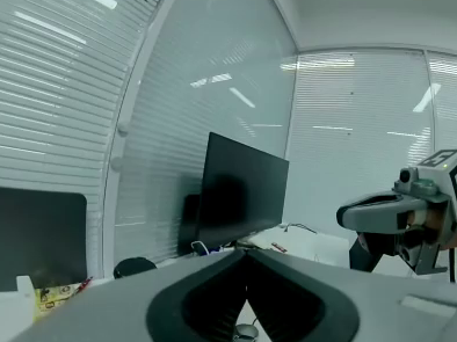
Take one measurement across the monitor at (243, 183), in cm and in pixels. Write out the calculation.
Physical span ≈ 37.4 cm
Opposite edges: (236, 239), (249, 146)
Apparent span = sqrt((249 - 236)^2 + (239 - 146)^2) = 94 px
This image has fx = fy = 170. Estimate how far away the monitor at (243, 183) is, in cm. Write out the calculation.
Depth = focal length * physical span / apparent span = 170 * 37.4 / 94 = 67.6 cm
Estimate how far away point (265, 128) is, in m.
1.143
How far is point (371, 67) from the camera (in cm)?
122.6
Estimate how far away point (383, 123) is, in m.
1.160
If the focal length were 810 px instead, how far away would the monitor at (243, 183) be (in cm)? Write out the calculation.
Depth = focal length * physical span / apparent span = 810 * 37.4 / 94 = 322.3 cm
